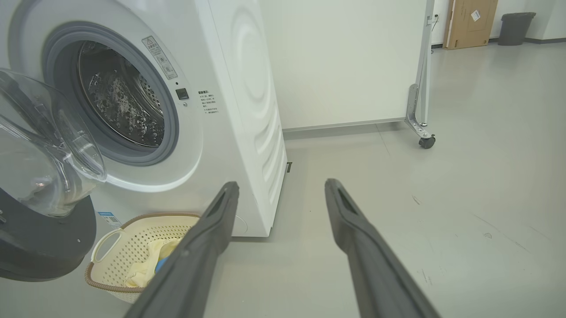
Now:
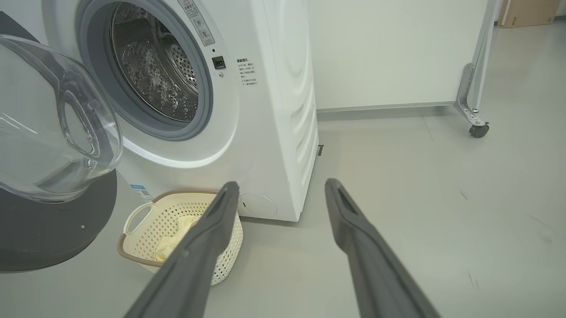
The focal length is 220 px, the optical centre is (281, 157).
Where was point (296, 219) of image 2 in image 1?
[266, 234]
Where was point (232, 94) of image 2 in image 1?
[197, 121]
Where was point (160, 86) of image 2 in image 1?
[128, 113]
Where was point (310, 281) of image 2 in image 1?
[280, 293]
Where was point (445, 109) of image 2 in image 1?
[399, 124]
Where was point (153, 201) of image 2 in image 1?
[122, 227]
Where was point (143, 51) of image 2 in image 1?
[110, 79]
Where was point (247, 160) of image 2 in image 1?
[214, 181]
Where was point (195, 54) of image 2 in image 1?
[159, 86]
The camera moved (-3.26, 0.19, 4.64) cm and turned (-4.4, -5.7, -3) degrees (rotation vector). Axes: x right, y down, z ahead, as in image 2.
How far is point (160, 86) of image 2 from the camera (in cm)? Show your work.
Match in image 1: (128, 113)
Lens distortion: small
Without the rotation = (128, 113) rotated by (4.4, 5.7, 3) degrees = (159, 91)
Parallax in y = 91 − 86 = 5 px, too small to triangulate
Depth ≈ 58.9 cm
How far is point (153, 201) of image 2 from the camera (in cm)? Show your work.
Match in image 1: (122, 227)
Lens distortion: small
Without the rotation = (122, 227) rotated by (4.4, 5.7, 3) degrees = (153, 198)
Parallax in y = 198 − 201 = -3 px, too small to triangulate
Depth ≈ 62.9 cm
